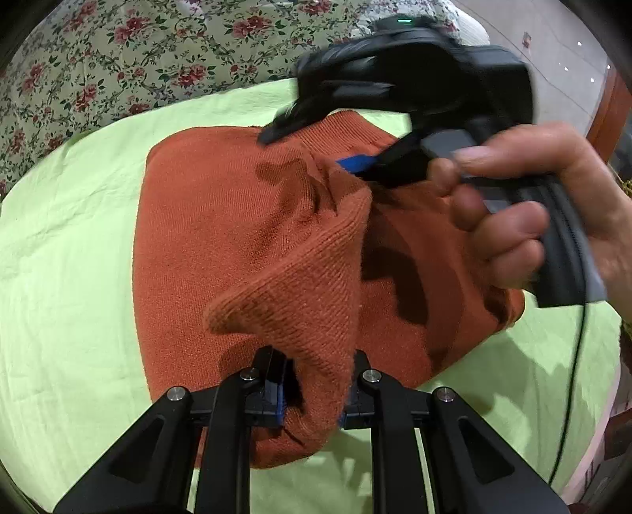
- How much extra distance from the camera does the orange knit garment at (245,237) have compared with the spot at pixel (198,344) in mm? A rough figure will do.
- 34 mm.
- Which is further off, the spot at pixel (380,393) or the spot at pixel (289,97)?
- The spot at pixel (289,97), it's more distant.
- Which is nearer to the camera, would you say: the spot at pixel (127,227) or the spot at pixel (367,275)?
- I'd say the spot at pixel (367,275).
